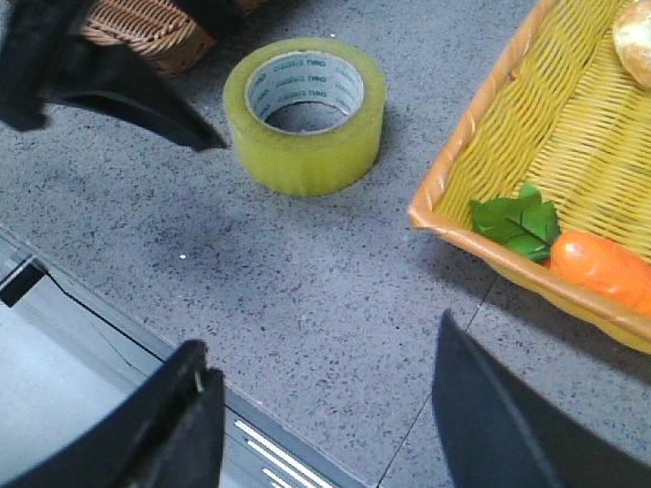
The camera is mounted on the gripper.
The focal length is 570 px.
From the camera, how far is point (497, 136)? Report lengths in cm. About 36.2 centimeters.
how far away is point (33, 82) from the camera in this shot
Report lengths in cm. I'd estimate 21.3 centimeters.
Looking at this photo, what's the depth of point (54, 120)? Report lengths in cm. Its depth is about 44.1 centimeters.
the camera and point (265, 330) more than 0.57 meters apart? no
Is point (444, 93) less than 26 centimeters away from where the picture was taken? no
